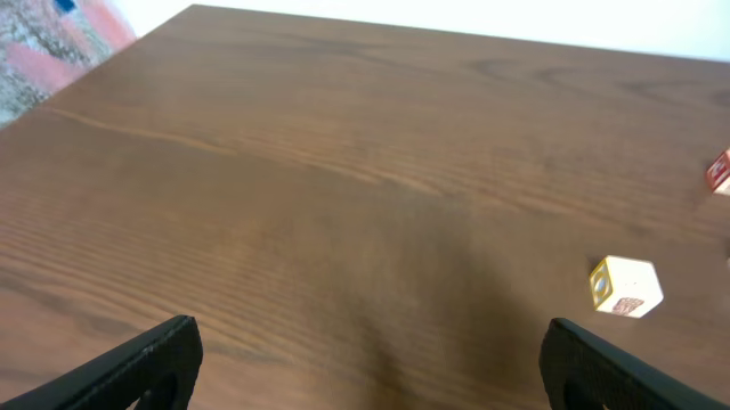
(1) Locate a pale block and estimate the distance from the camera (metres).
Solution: x=626, y=284, 0.251 meters
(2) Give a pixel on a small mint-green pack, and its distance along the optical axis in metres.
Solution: not in this picture
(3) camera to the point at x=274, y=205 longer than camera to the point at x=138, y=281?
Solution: yep
